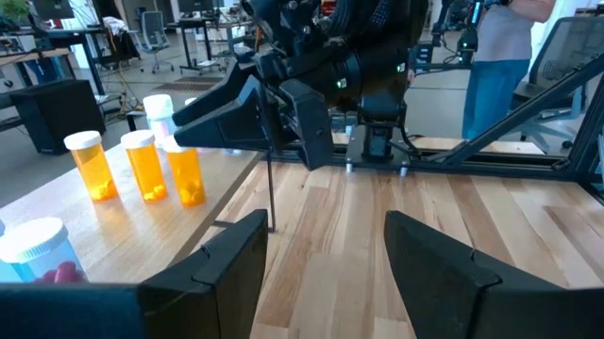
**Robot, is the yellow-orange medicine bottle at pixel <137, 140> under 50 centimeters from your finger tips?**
Yep.

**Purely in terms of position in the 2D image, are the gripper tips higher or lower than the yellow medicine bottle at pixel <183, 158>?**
Lower.

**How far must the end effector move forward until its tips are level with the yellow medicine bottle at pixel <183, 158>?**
14.7 centimeters.

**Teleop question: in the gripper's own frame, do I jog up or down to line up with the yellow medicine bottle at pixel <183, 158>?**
Down.

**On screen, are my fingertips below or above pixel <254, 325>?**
Above.

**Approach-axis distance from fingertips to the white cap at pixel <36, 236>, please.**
3.4 centimeters.

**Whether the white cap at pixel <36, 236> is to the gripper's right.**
Nope.

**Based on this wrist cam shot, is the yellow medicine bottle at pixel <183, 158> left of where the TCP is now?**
Yep.

